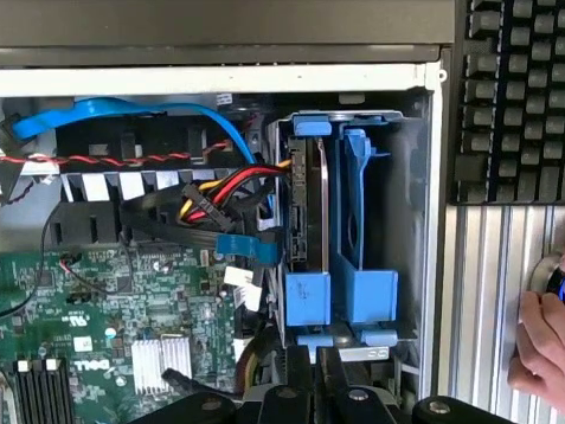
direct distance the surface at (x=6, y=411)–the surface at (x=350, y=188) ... 32.4 cm
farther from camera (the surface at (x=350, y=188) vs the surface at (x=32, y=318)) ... the surface at (x=32, y=318)
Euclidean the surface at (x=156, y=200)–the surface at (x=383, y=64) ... 12.2 cm
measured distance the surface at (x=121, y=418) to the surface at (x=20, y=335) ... 10.4 cm
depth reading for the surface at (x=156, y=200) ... 22.8 cm
